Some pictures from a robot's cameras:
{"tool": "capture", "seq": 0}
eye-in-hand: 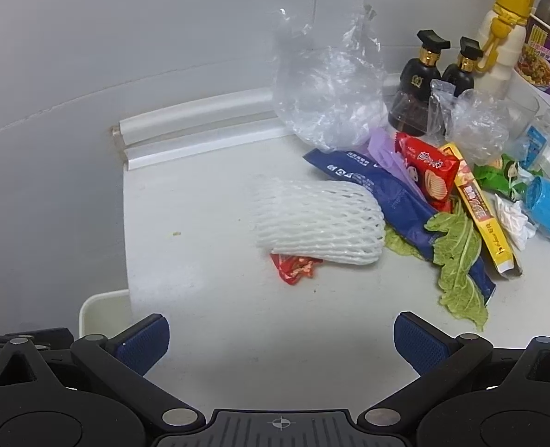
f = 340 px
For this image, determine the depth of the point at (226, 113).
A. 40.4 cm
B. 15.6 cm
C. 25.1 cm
A. 40.4 cm

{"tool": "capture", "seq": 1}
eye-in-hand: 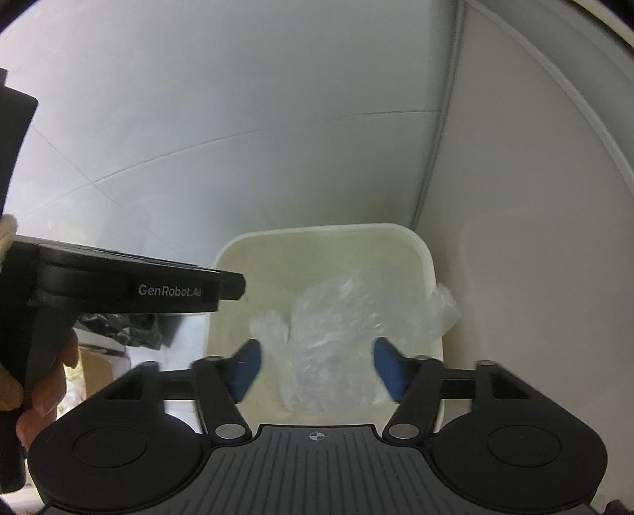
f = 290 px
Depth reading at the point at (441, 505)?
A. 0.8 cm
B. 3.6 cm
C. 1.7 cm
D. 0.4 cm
B. 3.6 cm

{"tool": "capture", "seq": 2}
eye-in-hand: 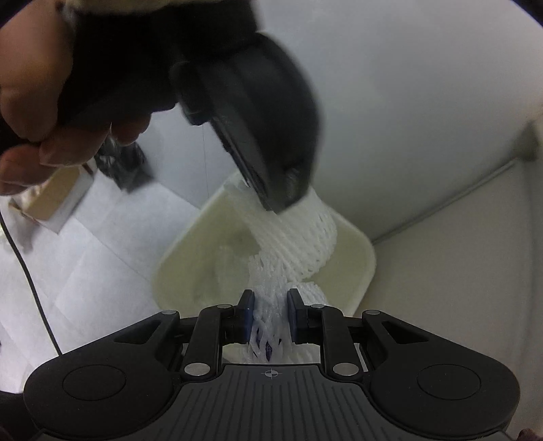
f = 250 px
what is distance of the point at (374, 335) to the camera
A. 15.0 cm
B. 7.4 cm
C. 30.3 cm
B. 7.4 cm

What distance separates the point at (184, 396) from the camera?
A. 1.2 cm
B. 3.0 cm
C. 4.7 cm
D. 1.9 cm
C. 4.7 cm

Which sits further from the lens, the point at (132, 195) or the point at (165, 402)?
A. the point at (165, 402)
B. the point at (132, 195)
B. the point at (132, 195)

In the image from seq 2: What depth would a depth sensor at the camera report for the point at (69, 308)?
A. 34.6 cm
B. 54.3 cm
B. 54.3 cm

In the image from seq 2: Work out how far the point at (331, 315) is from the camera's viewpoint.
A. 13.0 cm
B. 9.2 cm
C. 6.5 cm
B. 9.2 cm

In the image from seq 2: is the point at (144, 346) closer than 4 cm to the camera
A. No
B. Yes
A. No

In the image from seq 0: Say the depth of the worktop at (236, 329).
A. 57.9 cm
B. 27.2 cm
B. 27.2 cm

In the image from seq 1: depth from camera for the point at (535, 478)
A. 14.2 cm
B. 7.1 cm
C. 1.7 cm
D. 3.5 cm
D. 3.5 cm

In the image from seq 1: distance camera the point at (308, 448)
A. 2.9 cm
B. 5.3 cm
B. 5.3 cm

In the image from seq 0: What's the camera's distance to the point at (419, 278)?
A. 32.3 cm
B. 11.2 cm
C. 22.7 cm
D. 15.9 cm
A. 32.3 cm

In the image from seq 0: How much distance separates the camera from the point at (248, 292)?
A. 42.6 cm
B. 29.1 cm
B. 29.1 cm

